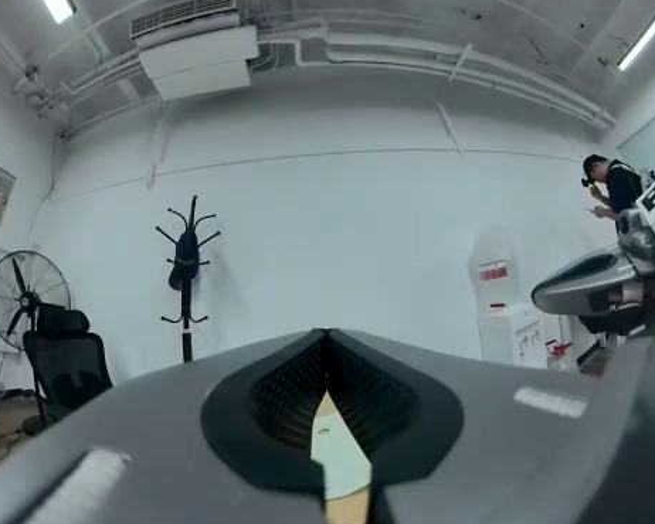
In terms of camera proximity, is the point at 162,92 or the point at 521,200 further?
the point at 521,200

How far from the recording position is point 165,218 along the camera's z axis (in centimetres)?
125.6

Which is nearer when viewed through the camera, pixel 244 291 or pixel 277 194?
pixel 244 291

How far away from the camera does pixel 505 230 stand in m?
1.098

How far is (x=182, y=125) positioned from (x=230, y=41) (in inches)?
33.87

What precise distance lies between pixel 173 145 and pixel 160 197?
20.15 inches

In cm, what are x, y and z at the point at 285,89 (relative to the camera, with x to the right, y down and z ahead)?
(-38.1, -155.0, 154.0)

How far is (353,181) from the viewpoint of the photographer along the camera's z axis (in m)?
1.371

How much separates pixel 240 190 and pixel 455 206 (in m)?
1.527

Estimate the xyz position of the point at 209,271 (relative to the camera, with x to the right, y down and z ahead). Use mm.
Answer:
(-723, 72, 1220)

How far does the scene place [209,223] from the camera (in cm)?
127.3

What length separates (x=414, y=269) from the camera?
127.8 cm

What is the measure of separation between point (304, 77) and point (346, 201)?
4.714ft

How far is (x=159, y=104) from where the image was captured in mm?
1385

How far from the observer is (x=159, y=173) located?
1.320 metres

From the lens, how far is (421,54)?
1.136 metres

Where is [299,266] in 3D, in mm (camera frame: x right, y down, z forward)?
(-161, 31, 1251)

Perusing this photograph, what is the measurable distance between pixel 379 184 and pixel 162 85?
1.914 meters

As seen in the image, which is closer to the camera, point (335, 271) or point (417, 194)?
point (335, 271)

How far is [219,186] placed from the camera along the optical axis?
132.4 cm

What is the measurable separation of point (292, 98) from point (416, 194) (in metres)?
1.338
